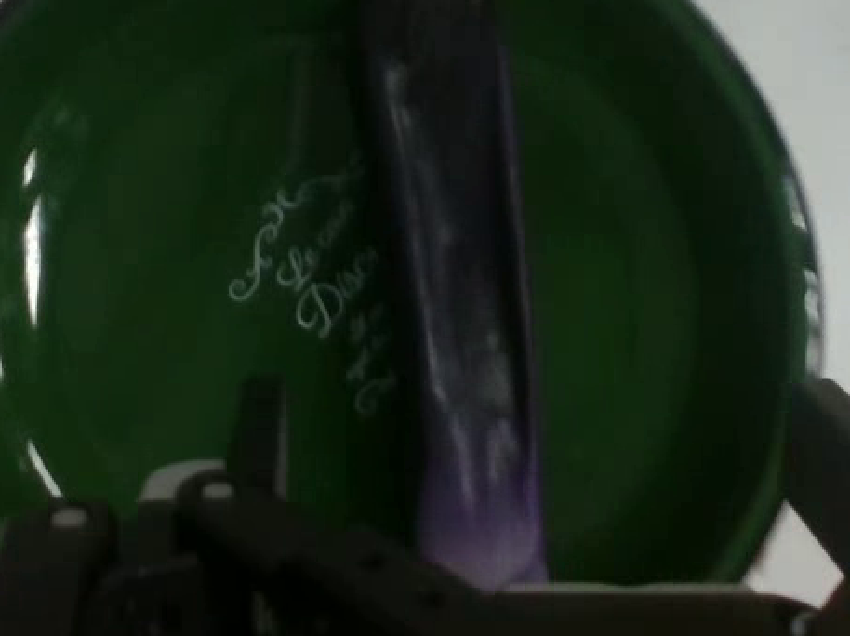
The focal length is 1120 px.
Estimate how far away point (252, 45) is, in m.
0.315
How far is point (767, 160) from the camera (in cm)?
27.5
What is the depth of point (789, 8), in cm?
32.1
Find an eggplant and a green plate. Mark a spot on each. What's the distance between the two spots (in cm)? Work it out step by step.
Eggplant: at (449, 240), depth ≈ 27.1 cm
Green plate: at (88, 225), depth ≈ 30.2 cm
Offset across the image ≈ 9.4 cm
Depth offset = 30.2 - 27.1 = 3.1 cm
Straight-line distance = √(offset across the image² + depth offset²) = √(9.4² + 3.1²) = 9.9 cm
